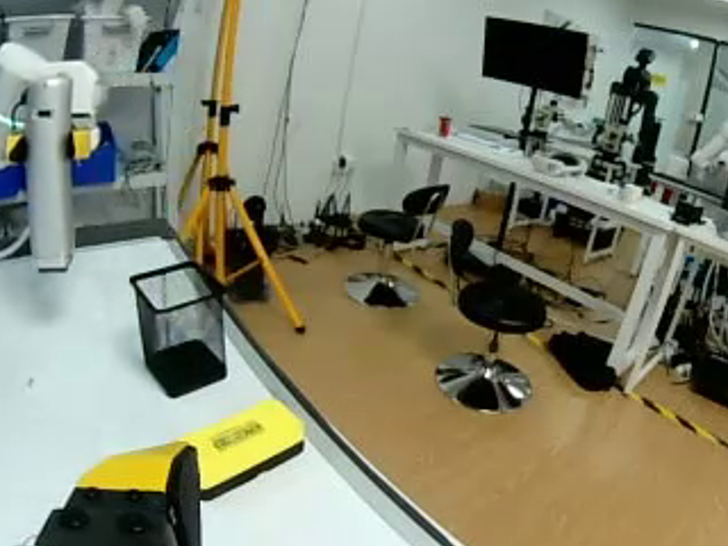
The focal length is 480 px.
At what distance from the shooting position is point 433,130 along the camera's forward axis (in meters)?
3.43

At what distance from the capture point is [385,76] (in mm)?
3007

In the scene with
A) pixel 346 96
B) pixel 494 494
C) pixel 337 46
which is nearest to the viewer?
pixel 494 494

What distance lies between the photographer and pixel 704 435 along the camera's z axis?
1.47 m

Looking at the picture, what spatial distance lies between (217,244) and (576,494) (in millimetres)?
1647

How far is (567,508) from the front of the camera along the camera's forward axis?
3.987ft

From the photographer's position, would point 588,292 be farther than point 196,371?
Yes

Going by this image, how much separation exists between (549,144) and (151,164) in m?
2.22

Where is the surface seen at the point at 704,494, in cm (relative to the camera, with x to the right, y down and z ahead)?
(109.4, 78.8, 119.3)

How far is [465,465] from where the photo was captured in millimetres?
1389

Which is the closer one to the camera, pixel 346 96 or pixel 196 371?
pixel 196 371

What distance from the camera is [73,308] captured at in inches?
21.17

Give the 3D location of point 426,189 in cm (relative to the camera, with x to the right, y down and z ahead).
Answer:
(27.2, -36.7, 208.8)

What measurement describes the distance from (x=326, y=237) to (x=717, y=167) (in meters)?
2.54

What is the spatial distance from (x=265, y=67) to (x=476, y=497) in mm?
2369

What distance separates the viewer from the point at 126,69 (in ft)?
5.43

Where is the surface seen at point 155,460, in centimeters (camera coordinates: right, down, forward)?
(-4.7, 4.0, 9.1)

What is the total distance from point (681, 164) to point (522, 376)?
2.02 m

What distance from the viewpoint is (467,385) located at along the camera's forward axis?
172.1 cm

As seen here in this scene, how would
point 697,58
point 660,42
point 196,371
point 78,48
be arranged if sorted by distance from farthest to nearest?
point 660,42
point 697,58
point 78,48
point 196,371

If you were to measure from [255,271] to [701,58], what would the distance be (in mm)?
4985

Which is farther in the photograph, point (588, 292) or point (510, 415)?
point (588, 292)

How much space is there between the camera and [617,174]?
2443 mm
